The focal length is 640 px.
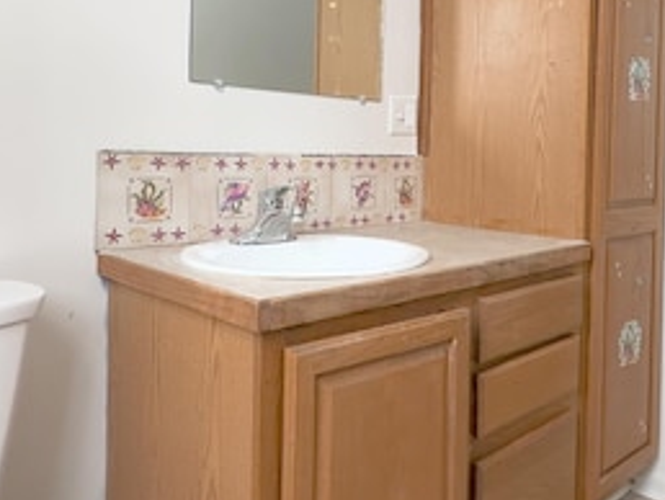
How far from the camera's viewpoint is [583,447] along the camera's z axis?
1.51m

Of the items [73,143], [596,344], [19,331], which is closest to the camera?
[19,331]

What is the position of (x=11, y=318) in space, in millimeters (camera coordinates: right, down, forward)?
(-433, 81, 967)

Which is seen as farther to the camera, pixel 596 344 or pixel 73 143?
pixel 596 344

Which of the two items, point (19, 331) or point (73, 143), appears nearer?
point (19, 331)

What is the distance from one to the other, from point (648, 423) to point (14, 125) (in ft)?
5.51

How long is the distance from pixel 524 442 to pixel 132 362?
2.53 ft

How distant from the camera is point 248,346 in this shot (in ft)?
2.95

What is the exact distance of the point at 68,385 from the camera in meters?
1.27

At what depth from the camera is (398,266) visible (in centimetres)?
111

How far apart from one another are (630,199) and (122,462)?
49.6 inches

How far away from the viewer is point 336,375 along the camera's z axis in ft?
3.15

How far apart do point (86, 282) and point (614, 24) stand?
128cm

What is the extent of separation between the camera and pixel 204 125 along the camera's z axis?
1.35m

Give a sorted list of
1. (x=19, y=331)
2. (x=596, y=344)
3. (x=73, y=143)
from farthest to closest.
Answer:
1. (x=596, y=344)
2. (x=73, y=143)
3. (x=19, y=331)

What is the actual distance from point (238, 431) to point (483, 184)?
0.96 meters

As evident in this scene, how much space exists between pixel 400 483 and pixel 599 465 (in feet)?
2.42

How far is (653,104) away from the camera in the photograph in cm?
159

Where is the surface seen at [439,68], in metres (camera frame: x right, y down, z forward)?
(0.31, -0.52, 1.70)

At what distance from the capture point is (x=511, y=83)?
5.01ft

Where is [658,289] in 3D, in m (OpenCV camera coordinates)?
(0.92, 0.10, 1.72)

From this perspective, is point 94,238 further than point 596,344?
No

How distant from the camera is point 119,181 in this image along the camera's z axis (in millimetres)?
1257
